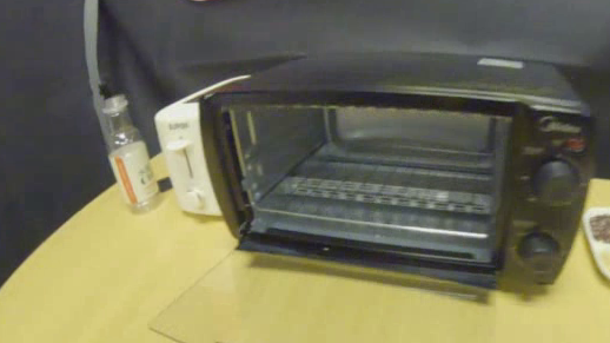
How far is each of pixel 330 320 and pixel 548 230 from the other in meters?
0.213

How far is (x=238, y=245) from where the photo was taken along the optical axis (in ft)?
1.403

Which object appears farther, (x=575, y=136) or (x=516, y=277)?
(x=516, y=277)

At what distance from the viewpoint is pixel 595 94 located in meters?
0.474

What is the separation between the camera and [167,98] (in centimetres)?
82.0

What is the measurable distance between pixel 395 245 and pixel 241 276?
0.178 meters

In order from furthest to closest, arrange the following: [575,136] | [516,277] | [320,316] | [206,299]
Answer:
[206,299] → [320,316] → [516,277] → [575,136]

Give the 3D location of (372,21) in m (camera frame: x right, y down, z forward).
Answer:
(0.092, -0.294, 0.602)

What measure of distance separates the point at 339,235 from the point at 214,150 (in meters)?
0.163

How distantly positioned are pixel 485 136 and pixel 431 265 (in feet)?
0.814

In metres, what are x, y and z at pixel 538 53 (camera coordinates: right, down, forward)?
(0.349, -0.231, 0.497)

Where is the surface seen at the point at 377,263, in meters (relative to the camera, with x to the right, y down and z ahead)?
(0.067, 0.100, 0.349)

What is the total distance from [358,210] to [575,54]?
0.452 meters

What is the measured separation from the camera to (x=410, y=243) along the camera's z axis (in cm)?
34.6

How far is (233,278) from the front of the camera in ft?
1.336

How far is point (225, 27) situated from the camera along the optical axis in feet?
2.328

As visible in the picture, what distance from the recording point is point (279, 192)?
0.449 meters

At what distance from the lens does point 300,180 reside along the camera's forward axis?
47.0 centimetres

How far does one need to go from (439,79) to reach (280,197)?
23.3 cm

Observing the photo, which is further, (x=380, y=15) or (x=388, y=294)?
(x=380, y=15)

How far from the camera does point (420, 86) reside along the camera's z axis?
27.4 cm

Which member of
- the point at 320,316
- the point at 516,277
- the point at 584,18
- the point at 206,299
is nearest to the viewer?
the point at 516,277

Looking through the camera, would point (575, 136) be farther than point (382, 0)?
No
